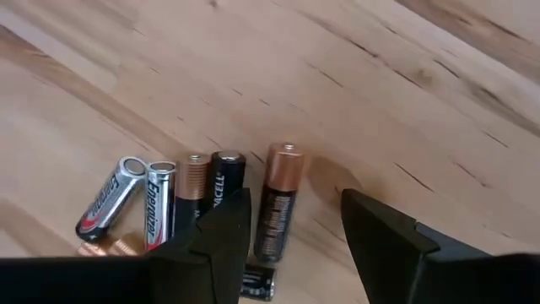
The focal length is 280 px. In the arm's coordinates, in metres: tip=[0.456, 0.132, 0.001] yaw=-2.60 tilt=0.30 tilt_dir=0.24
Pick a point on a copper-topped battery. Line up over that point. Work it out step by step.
Copper-topped battery: pixel (285, 154)
Going straight down, the gripper lands at: (303, 194)
Error right in the image ≈ -0.005 m
Error up in the image ≈ 0.018 m
Image right, in the arm's axes = (cos(yaw), sin(yaw)) = (cos(-2.60), sin(-2.60)) = (-0.857, -0.516)
Image up, in the arm's axes = (-sin(yaw), cos(yaw)) = (0.516, -0.857)
Move = error right · image right + error up · image up = -0.005 · (-0.857, -0.516) + 0.018 · (0.516, -0.857) = (0.014, -0.013) m
Target = tip + move = (0.456, 0.132) + (0.014, -0.013) = (0.470, 0.119) m
Distance to move = √(0.014² + (-0.013)²) = 0.019 m
Already lined up (within 0.02 m)? 0.019 < 0.02, so yes
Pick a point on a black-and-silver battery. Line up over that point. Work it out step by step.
Black-and-silver battery: pixel (257, 290)
Going straight down, the gripper lands at: (303, 194)
Error right in the image ≈ -0.017 m
Error up in the image ≈ -0.044 m
Image right, in the arm's axes = (cos(yaw), sin(yaw)) = (cos(-2.60), sin(-2.60)) = (-0.857, -0.516)
Image up, in the arm's axes = (-sin(yaw), cos(yaw)) = (0.516, -0.857)
Move = error right · image right + error up · image up = -0.017 · (-0.857, -0.516) + (-0.044) · (0.516, -0.857) = (-0.008, 0.046) m
Target = tip + move = (0.456, 0.132) + (-0.008, 0.046) = (0.448, 0.178) m
Distance to move = √((-0.008)² + 0.046²) = 0.047 m
Already lined up (within 0.02 m)? 0.047 ≥ 0.02, so no
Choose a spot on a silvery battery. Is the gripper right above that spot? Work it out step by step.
Silvery battery: pixel (124, 181)
Going straight down, the gripper lands at: (303, 194)
Error right in the image ≈ -0.080 m
Error up in the image ≈ 0.001 m
Image right, in the arm's axes = (cos(yaw), sin(yaw)) = (cos(-2.60), sin(-2.60)) = (-0.857, -0.516)
Image up, in the arm's axes = (-sin(yaw), cos(yaw)) = (0.516, -0.857)
Move = error right · image right + error up · image up = -0.080 · (-0.857, -0.516) + 0.001 · (0.516, -0.857) = (0.069, 0.040) m
Target = tip + move = (0.456, 0.132) + (0.069, 0.040) = (0.525, 0.172) m
Distance to move = √(0.069² + 0.040²) = 0.080 m
Lined up (within 0.02 m)? 0.080 ≥ 0.02, so no
